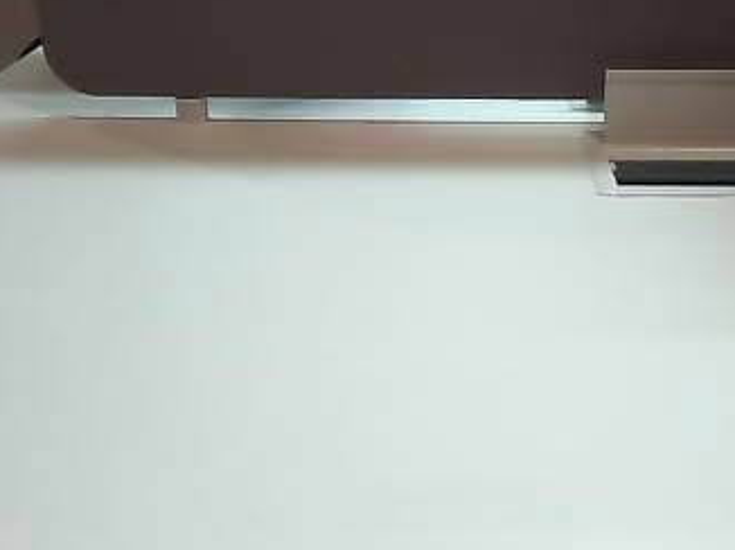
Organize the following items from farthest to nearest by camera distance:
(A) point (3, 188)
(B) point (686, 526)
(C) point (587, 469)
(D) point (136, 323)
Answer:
(A) point (3, 188)
(D) point (136, 323)
(C) point (587, 469)
(B) point (686, 526)

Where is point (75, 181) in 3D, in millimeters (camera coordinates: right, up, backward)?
(-190, 62, -701)

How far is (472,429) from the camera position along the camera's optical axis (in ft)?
1.385

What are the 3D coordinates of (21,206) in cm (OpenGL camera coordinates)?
(-21.3, 4.3, -66.6)

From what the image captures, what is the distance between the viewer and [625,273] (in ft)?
1.789

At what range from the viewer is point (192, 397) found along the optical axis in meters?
0.455

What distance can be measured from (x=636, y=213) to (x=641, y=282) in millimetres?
96

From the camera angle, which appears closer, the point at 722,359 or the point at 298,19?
the point at 722,359

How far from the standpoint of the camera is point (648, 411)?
427 mm

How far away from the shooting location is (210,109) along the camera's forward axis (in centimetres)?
82.0

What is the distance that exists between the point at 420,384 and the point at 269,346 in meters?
0.081

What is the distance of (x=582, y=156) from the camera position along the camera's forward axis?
0.717 m

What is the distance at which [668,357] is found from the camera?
465mm

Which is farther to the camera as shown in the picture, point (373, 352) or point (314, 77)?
point (314, 77)

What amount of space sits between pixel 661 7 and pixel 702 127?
92 mm

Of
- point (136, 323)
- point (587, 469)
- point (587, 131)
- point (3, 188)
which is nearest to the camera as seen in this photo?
point (587, 469)

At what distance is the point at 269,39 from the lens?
0.779 meters

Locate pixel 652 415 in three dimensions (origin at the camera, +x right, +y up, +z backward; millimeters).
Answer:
(120, -60, -423)

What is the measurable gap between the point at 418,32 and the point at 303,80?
9.6cm

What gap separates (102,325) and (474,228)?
0.217 m

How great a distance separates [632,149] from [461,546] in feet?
1.441

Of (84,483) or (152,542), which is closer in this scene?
(152,542)

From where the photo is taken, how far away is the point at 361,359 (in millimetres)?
478
